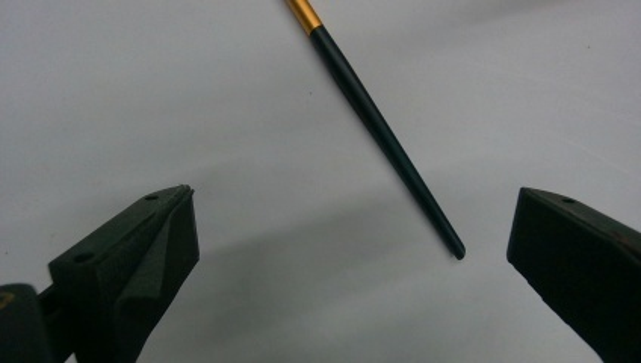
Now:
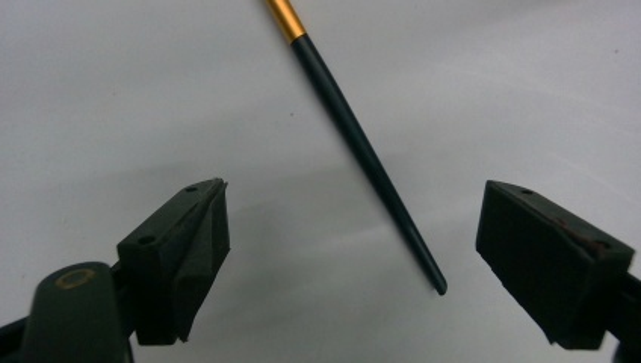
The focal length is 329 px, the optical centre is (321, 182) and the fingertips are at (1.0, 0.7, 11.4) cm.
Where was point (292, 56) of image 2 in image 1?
[310, 46]
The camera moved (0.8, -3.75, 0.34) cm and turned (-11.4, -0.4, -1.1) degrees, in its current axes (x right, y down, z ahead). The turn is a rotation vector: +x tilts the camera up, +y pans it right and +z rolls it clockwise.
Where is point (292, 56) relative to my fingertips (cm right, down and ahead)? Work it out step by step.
Match in image 1: (310, 46)
Lens distortion: small
Without the rotation = (310, 46) rotated by (11.4, 0.4, 1.1) degrees = (315, -39)
Parallax in y = -39 - 56 = -95 px
Pixels from centre = -39 - 182 = -221 px
Depth = (focal length * move down - pixels from centre * move ahead) / parallax = (329 * (-3.75) - (-221) * 0.34) / (-95) = (-1233.75 - (-75.14)) / (-95) = -1158.61 / (-95) = 12.2 cm
Right of the camera = (x - centre x) * depth / focal length = (292 - 321) * 12.2 / 329 = -1.1 cm
Down from the camera = (y - centre y) * depth / focal length = (56 - 182) * 12.2 / 329 = -4.7 cm
Offset = (right, down, depth) - fingertips = (-1.1, -4.7, 12.2) - (1.0, 0.7, 11.4) = (-2.1, -5.4, 0.8) cm
Is that point where the fingertips would close? no
